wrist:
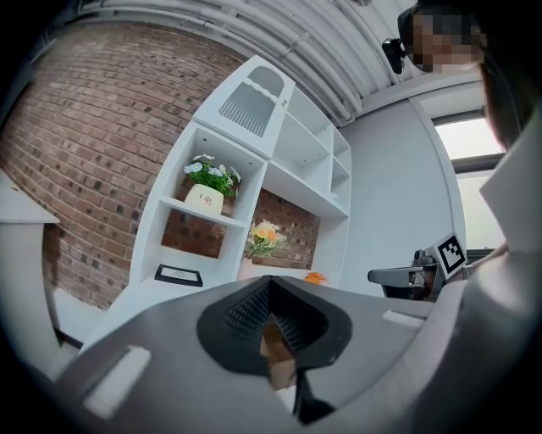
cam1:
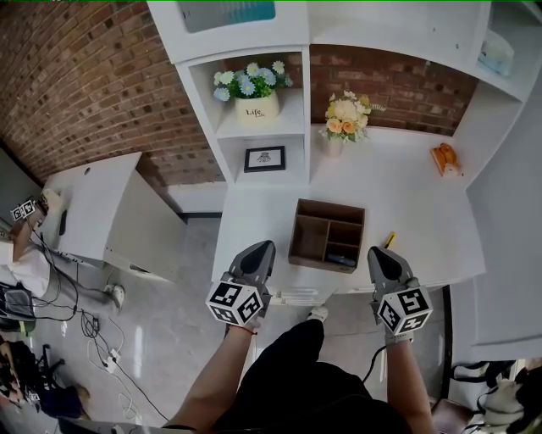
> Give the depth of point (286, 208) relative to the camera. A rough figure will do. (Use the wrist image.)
92cm.
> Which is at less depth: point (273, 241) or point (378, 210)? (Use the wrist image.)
Point (273, 241).
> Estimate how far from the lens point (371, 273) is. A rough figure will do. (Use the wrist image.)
19cm.
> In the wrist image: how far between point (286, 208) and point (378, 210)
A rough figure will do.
81cm.
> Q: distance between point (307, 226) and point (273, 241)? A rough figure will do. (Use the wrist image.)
64cm.
